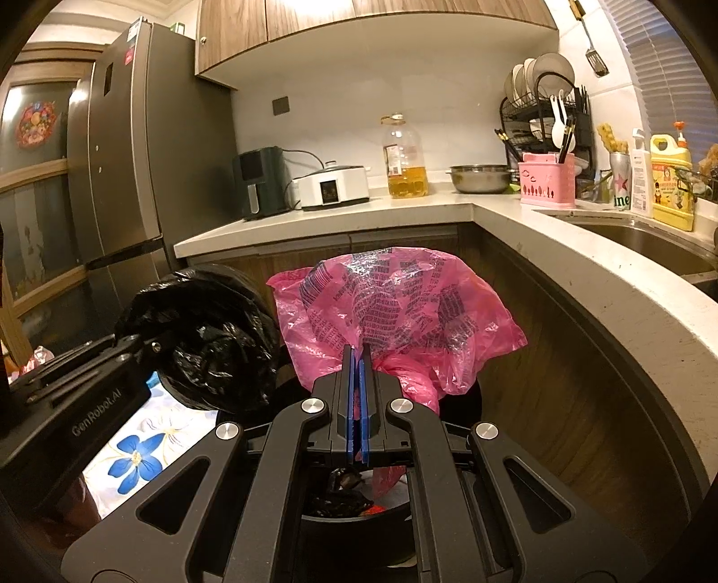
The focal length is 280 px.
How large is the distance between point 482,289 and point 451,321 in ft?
0.080

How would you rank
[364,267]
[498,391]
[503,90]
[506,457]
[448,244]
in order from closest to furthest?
[506,457]
[364,267]
[498,391]
[448,244]
[503,90]

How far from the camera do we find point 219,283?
0.465 ft

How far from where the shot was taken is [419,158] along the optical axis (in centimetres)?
95.3

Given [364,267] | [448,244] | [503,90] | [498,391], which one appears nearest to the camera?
[364,267]

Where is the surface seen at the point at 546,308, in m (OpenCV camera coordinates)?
(0.279, 0.033, 0.328)

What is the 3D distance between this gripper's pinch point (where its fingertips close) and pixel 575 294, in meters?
0.235

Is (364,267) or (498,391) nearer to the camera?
(364,267)

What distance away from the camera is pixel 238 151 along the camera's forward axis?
3.992 ft

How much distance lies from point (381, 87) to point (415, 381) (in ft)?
4.349

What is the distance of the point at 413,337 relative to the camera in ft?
0.398

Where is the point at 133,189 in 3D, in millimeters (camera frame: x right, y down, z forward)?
(-736, -319, 642)

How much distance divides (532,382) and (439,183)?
3.273 ft

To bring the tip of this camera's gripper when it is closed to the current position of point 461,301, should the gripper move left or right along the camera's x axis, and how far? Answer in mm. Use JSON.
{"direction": "right", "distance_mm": 51}

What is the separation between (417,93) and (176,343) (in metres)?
1.328

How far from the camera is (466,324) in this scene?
0.421 feet

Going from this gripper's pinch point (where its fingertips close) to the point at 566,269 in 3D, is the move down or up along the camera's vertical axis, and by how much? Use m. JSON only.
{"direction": "up", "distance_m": 0.053}

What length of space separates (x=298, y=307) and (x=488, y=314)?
0.326 ft

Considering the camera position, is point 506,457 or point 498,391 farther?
point 498,391

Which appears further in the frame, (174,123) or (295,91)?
(295,91)

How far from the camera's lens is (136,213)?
0.675 metres

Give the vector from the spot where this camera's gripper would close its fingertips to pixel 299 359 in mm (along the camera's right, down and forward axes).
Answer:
(-30, 2, 8)

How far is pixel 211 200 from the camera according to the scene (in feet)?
3.421

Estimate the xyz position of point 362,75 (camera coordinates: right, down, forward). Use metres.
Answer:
(0.033, -0.988, 1.006)

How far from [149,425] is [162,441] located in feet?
0.145

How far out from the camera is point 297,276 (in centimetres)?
14.4

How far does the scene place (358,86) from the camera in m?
1.033
